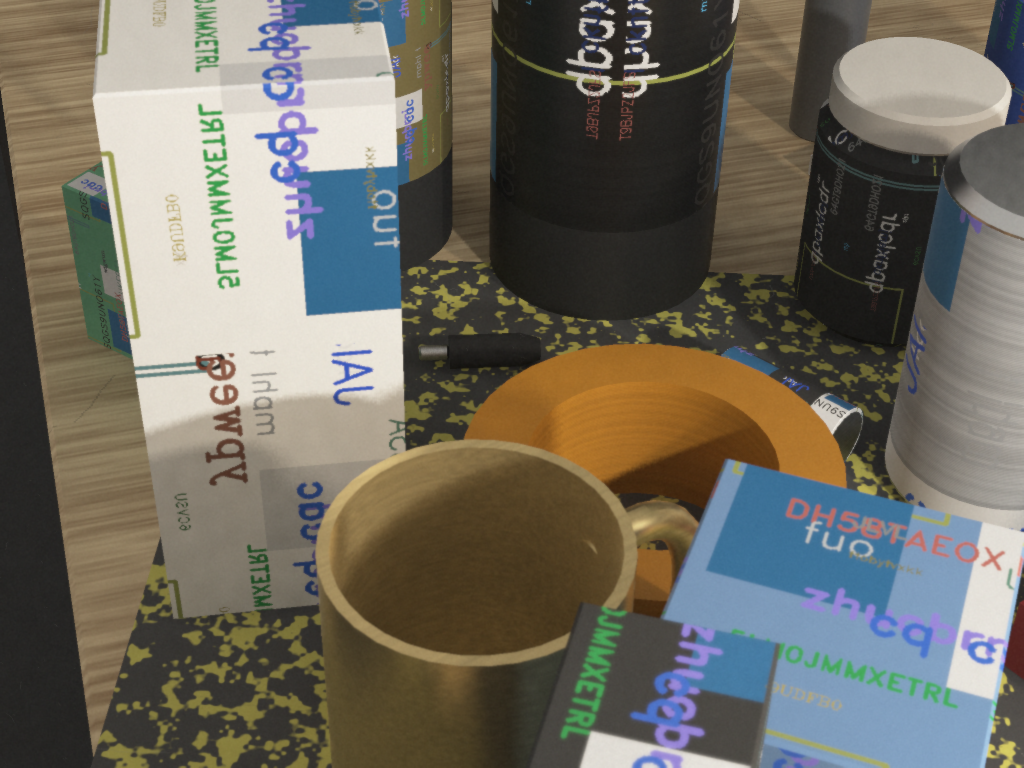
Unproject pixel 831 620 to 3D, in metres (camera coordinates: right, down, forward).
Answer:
(0.064, 0.047, 0.342)

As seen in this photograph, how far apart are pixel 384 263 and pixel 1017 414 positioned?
0.669ft

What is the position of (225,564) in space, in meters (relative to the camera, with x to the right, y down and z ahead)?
(-0.086, 0.054, 0.513)

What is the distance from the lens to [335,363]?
47.2 cm

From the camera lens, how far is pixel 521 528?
0.433 meters

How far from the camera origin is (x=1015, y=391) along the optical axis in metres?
0.516

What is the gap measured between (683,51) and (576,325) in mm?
116

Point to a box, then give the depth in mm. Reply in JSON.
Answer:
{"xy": [254, 274], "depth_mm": 449}

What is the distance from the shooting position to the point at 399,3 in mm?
599

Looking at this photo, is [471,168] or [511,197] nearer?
[511,197]

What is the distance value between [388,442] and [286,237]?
0.077 metres

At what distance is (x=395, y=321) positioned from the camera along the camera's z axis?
0.466 m

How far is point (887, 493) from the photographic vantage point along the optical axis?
1.887 ft

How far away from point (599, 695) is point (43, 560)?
4.767 ft

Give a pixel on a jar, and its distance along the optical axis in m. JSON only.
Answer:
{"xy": [886, 177], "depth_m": 0.588}

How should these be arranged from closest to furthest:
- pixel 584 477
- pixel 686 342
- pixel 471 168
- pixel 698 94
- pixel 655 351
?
pixel 584 477, pixel 655 351, pixel 698 94, pixel 686 342, pixel 471 168

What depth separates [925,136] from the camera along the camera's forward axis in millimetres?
577

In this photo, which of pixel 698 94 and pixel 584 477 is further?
pixel 698 94

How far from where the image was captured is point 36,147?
73.8cm
